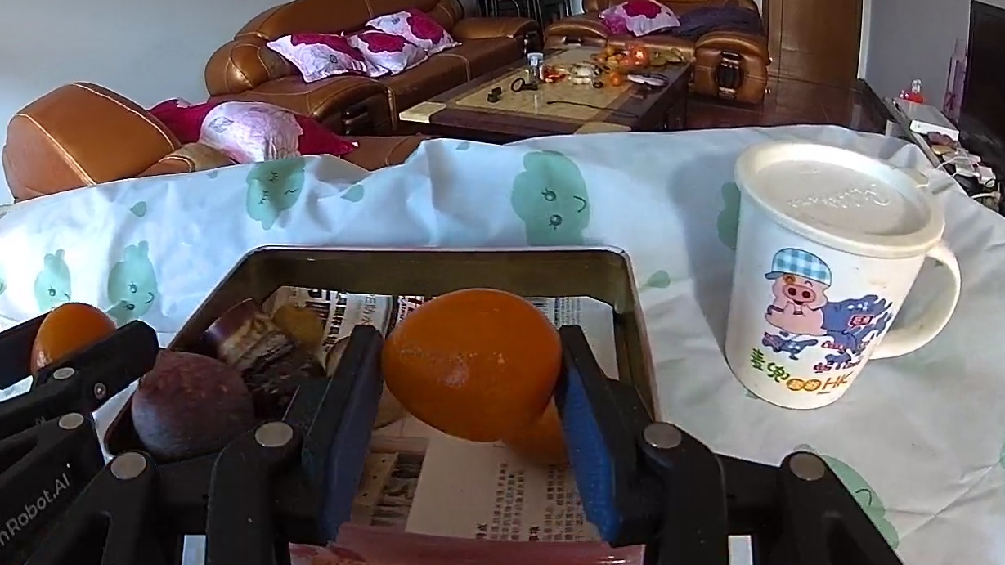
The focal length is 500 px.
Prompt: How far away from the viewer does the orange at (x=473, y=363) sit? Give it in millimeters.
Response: 99 mm.

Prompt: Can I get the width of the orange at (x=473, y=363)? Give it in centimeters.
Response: 3.6 cm.

